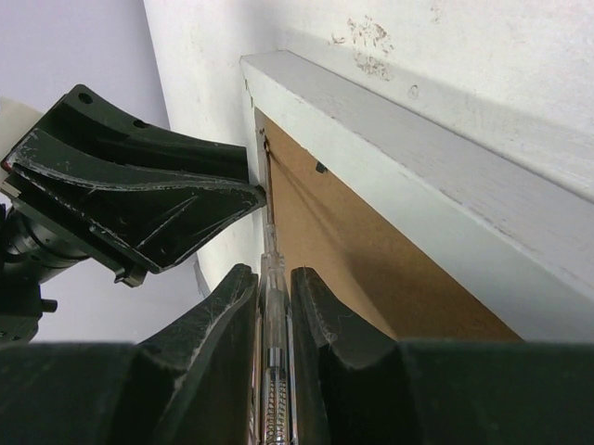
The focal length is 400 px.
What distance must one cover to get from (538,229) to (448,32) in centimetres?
6.0

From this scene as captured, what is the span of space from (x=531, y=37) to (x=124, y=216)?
0.643 ft

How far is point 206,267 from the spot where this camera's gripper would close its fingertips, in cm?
62.9

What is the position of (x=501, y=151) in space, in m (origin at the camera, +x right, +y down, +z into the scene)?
(0.051, -0.018, 0.102)

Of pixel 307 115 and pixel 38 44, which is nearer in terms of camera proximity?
pixel 307 115

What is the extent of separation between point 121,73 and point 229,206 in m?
0.570

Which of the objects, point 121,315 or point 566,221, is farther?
point 121,315

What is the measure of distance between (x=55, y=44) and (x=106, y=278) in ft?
1.468

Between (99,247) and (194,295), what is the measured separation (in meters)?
0.747

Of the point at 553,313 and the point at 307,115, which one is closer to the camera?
the point at 553,313

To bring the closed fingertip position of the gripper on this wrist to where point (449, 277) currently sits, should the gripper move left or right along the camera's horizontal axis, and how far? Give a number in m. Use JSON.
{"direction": "right", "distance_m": 0.046}

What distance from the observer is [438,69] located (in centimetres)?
11.4

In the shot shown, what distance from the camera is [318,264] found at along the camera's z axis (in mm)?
179

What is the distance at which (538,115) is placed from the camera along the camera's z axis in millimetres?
91

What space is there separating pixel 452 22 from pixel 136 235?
0.182m

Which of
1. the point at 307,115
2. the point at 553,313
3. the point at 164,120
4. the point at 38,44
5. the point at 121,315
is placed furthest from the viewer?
the point at 121,315

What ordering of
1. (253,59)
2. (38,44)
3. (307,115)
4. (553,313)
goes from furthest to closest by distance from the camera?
(38,44), (253,59), (307,115), (553,313)

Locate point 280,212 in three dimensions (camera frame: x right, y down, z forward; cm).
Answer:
(-0.8, -0.5, 20.5)

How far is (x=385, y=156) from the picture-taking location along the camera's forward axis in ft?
0.340

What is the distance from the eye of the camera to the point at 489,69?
0.099 metres

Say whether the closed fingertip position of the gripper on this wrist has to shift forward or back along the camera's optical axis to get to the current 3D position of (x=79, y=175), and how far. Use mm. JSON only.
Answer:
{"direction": "forward", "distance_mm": 42}

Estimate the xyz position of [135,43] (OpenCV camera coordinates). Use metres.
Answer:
(-0.268, -0.297, 0.653)

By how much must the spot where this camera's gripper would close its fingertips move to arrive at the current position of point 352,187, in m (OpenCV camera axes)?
(0.025, -0.029, -0.026)

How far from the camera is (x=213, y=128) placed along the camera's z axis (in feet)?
1.264

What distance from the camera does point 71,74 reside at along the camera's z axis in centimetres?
63.2

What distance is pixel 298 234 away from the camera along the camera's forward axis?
19.1 cm

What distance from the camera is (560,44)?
0.272ft
